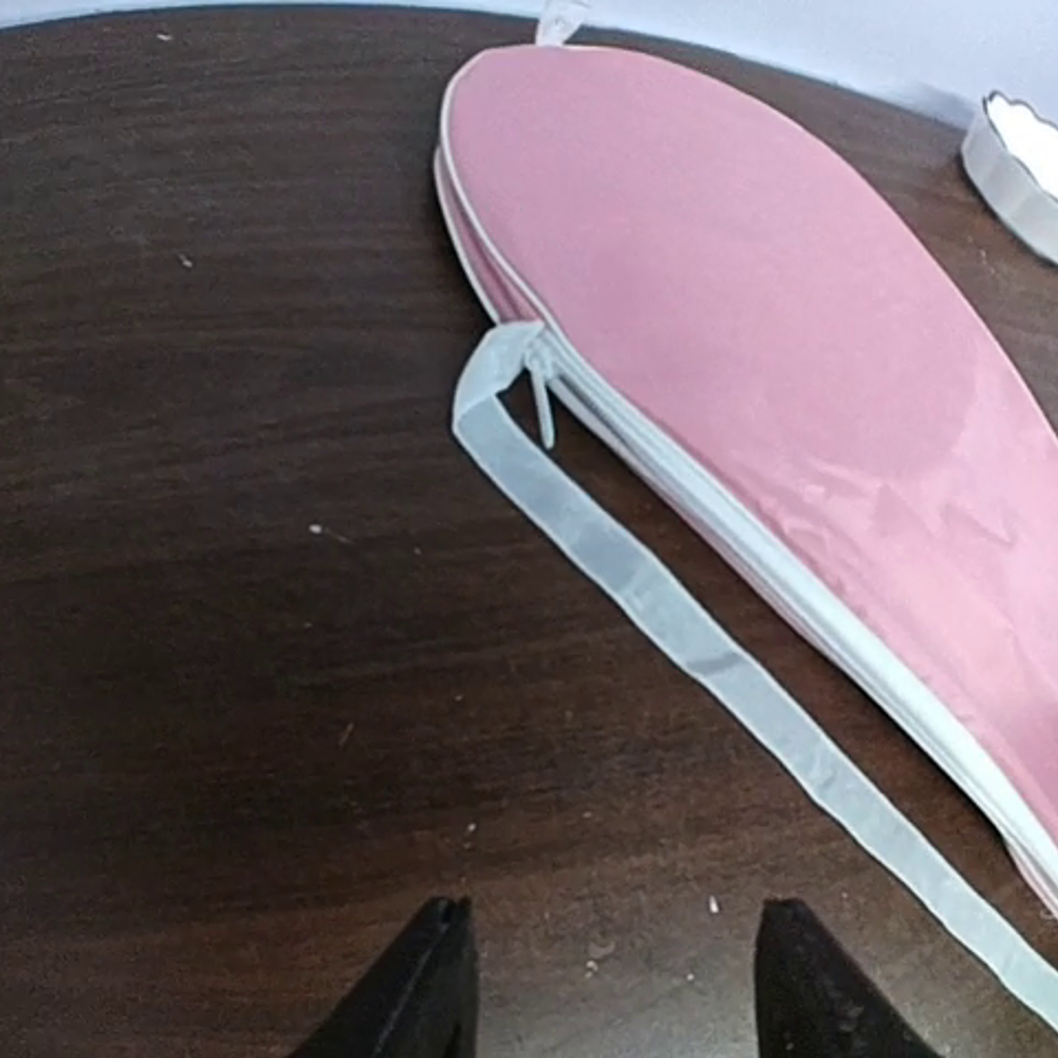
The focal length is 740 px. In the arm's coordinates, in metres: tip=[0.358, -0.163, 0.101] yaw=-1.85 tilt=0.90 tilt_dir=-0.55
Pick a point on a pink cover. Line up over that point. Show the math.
Pink cover: pixel (719, 265)
Where the gripper would land: (498, 904)
Error right in the image ≈ 0.063 m
Error up in the image ≈ 0.218 m
Image right, in the arm's axes = (cos(yaw), sin(yaw)) = (cos(-1.85), sin(-1.85)) = (-0.276, -0.961)
Image up, in the arm's axes = (-sin(yaw), cos(yaw)) = (0.961, -0.276)
Move = error right · image right + error up · image up = 0.063 · (-0.276, -0.961) + 0.218 · (0.961, -0.276) = (0.192, -0.121) m
New position = tip + move = (0.358, -0.163) + (0.192, -0.121) = (0.550, -0.284) m
Distance to move = √(0.192² + (-0.121)²) = 0.227 m
Lined up before the move (within 0.02 m)? 0.227 ≥ 0.02, so no
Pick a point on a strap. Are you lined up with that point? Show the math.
Strap: pixel (627, 571)
Where the gripper would land: (498, 904)
Error right in the image ≈ 0.033 m
Error up in the image ≈ 0.097 m
Image right, in the arm's axes = (cos(yaw), sin(yaw)) = (cos(-1.85), sin(-1.85)) = (-0.276, -0.961)
Image up, in the arm's axes = (-sin(yaw), cos(yaw)) = (0.961, -0.276)
Move = error right · image right + error up · image up = 0.033 · (-0.276, -0.961) + 0.097 · (0.961, -0.276) = (0.084, -0.058) m
New position = tip + move = (0.358, -0.163) + (0.084, -0.058) = (0.442, -0.221) m
Distance to move = √(0.084² + (-0.058)²) = 0.102 m
Lined up (within 0.02 m)? 0.102 ≥ 0.02, so no
